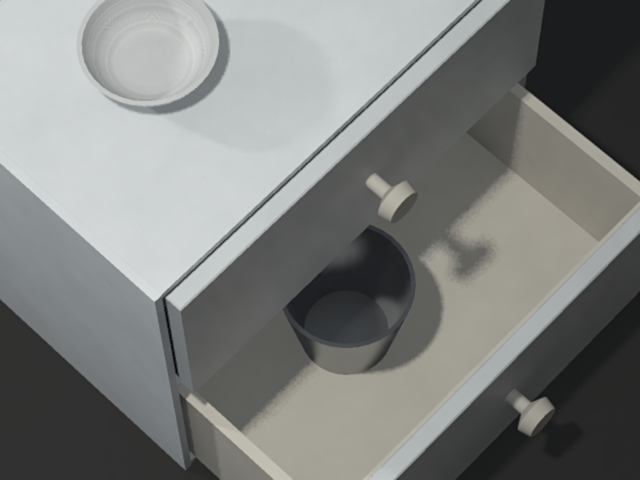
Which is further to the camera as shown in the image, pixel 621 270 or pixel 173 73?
pixel 621 270

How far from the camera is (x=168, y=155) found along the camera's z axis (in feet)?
4.56

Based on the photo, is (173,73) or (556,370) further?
(556,370)

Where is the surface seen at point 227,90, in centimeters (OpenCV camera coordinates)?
(-5.4, -8.7, 140.6)

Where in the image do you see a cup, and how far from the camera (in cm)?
[355,304], 164.4 cm

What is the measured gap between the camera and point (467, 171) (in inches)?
66.53

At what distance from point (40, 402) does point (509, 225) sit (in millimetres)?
345

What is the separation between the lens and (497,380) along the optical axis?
1.50 meters

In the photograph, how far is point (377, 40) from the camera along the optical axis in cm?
141.9

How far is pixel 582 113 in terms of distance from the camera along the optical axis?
5.636 feet

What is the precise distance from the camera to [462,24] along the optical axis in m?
1.43

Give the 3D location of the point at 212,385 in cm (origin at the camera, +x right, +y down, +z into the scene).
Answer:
(-7.2, 9.8, 162.5)

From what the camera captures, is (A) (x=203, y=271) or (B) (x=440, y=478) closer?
(A) (x=203, y=271)

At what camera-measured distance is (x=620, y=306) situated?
5.366 feet

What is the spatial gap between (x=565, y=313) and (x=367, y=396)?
170 millimetres

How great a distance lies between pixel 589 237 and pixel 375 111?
0.31m

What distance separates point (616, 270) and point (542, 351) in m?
0.07

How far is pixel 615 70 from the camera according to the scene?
1.73 meters
